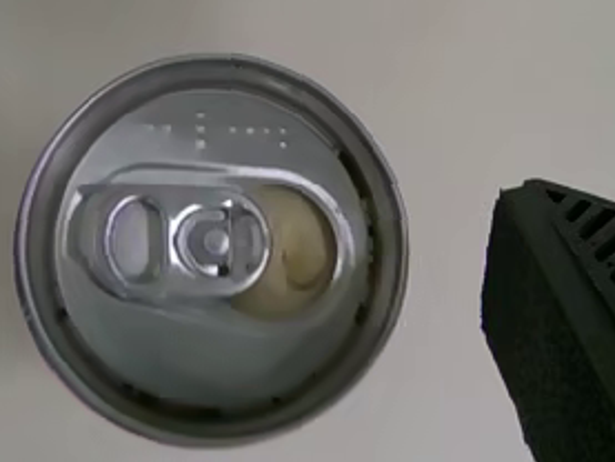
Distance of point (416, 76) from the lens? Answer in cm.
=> Approx. 28.9 cm
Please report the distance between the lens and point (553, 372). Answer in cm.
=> Approx. 9.9 cm
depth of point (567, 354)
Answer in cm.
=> Approx. 9.5 cm
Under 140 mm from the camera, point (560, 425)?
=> Yep
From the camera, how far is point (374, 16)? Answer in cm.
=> Approx. 28.8 cm
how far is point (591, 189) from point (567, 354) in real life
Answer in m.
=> Approx. 0.216 m
